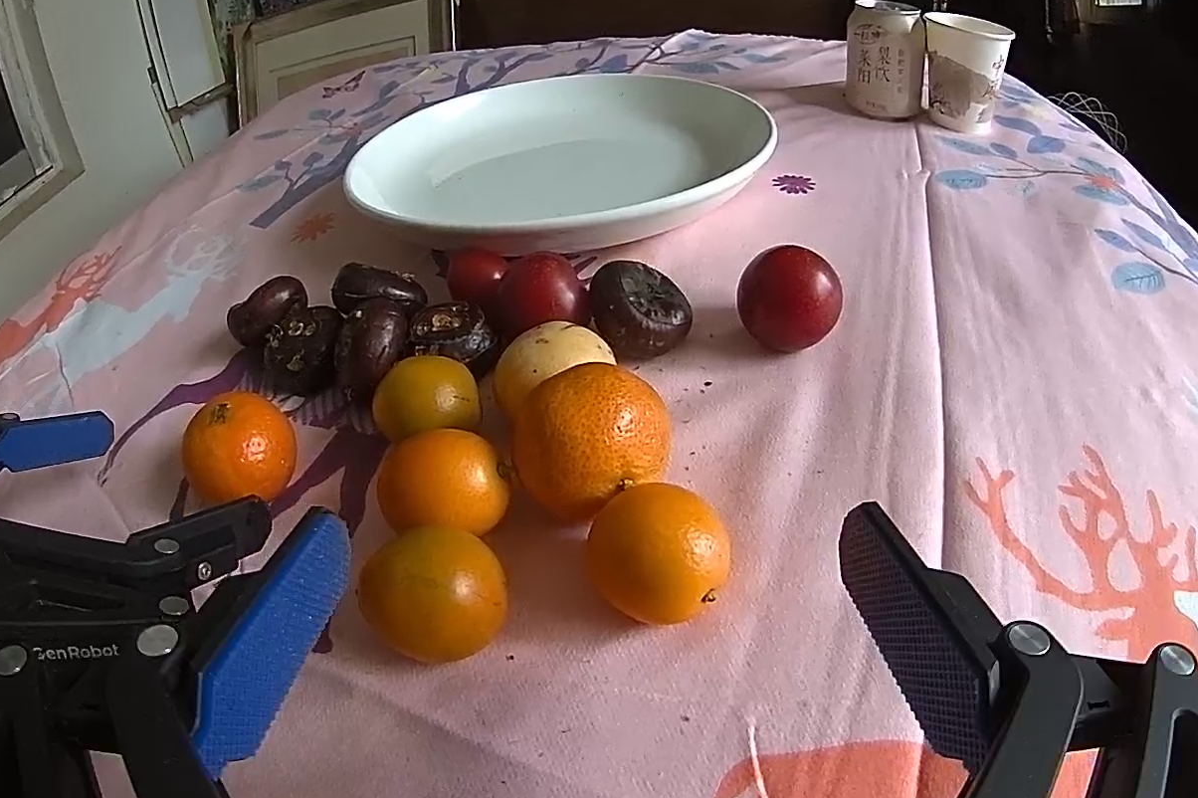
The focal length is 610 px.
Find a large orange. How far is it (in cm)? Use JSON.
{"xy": [590, 431], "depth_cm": 16.2}
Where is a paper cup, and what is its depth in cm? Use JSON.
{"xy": [966, 53], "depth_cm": 35.0}
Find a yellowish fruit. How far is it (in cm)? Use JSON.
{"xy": [556, 345], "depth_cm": 20.3}
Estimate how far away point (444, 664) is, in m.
0.146
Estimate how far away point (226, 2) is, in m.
1.252
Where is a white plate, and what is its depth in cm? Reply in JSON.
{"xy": [573, 161], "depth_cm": 38.0}
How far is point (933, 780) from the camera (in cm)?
10.1
